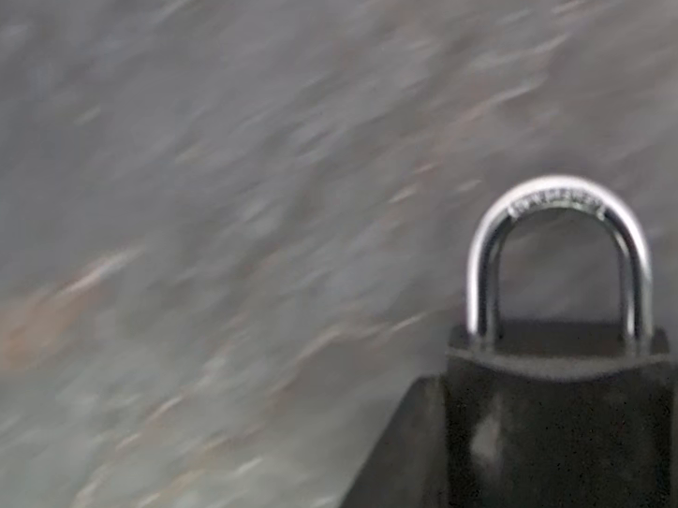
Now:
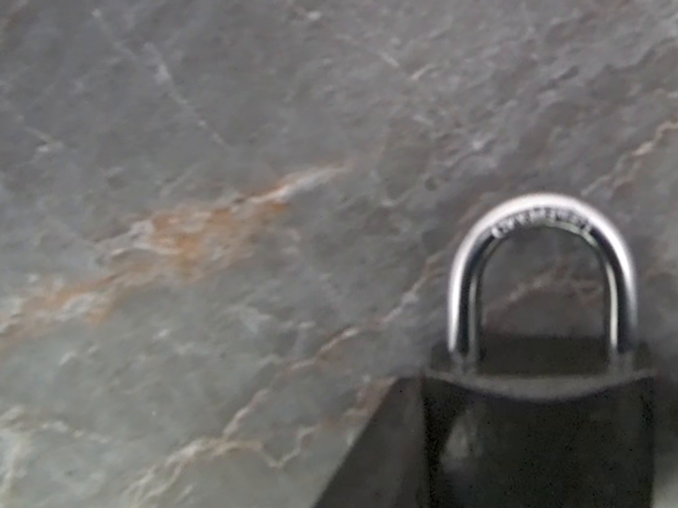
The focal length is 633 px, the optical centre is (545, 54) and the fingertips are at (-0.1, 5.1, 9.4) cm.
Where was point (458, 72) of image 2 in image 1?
[224, 147]
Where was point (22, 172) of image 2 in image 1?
out of view
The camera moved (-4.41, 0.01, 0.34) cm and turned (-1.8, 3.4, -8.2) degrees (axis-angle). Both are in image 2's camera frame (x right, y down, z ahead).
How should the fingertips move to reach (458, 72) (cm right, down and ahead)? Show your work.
Same point in image 1: (224, 147)
Lens distortion: small
With the camera's turn undone = (224, 147) rotated by (1.8, -3.4, 8.2) degrees = (167, 79)
Parallax in x = 167 - 458 = -291 px
Pixels from centre = 167 - 545 = -378 px
Depth = (focal length · move right - pixels from centre · move ahead) / parallax = (633 · (-4.41) - (-378) · 0.34) / (-291) = (-2791.53 - (-128.52)) / (-291) = -2663.01 / (-291) = 9.2 cm
Right of the camera = (x - centre x) · depth / focal length = (458 - 545) · 9.2 / 633 = -1.3 cm
Down from the camera = (y - centre y) · depth / focal length = (72 - 54) · 9.2 / 633 = 0.3 cm
Offset = (right, down, depth) - fingertips = (-1.3, 0.3, 9.2) - (-0.1, 5.1, 9.4) = (-1.2, -4.8, -0.2) cm
Would closing now pinch that exact spot? no
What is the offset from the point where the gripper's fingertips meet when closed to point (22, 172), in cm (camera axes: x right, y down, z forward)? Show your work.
Same point in image 1: out of view, so can't triangulate
Estimated depth ≈ 9.6 cm
Right of the camera = (x - centre x) · depth / focal length = (22 - 545) · 9.6 / 633 = -7.9 cm
Down from the camera = (y - centre y) · depth / focal length = (172 - 54) · 9.6 / 633 = 1.8 cm
Offset = (right, down, depth) - fingertips = (-7.9, 1.8, 9.6) - (-0.1, 5.1, 9.4) = (-7.8, -3.3, 0.2) cm
Would closing now pinch that exact spot? no
